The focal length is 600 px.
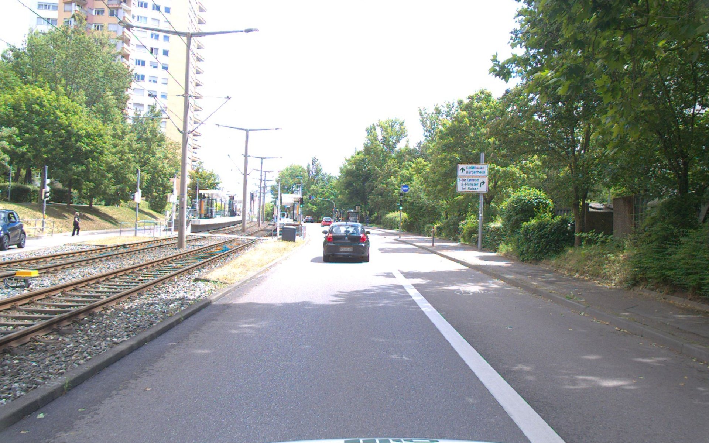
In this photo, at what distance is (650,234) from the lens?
1291 centimetres

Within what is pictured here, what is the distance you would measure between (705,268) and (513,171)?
19368 millimetres

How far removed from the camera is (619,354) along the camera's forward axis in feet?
23.3

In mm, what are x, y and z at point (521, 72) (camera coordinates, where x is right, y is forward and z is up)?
(2920, 10783, 2511)

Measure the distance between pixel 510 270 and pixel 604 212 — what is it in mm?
4494

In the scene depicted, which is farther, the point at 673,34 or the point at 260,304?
the point at 260,304

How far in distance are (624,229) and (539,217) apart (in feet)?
19.2

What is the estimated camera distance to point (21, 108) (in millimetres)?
43342

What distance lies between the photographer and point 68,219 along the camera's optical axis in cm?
4733

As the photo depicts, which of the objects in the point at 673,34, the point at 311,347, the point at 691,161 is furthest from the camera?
the point at 691,161

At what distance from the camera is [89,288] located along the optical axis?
1302cm

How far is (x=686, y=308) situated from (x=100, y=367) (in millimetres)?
9101

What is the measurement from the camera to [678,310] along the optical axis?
388 inches

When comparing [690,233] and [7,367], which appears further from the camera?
[690,233]

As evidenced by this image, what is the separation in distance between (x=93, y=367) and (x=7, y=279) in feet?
32.7

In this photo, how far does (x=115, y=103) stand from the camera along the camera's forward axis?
57.3 metres

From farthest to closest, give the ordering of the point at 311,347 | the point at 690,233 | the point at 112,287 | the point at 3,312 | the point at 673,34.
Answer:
the point at 112,287, the point at 690,233, the point at 3,312, the point at 311,347, the point at 673,34

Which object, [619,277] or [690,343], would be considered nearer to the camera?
[690,343]

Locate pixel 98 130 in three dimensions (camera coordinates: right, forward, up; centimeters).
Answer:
(-2091, 4754, 665)

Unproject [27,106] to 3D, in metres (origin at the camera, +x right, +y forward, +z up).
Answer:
(-24.26, 43.44, 7.71)

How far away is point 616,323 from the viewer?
9.20 meters

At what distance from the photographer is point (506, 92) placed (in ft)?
57.4

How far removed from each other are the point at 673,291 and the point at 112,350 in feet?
32.6
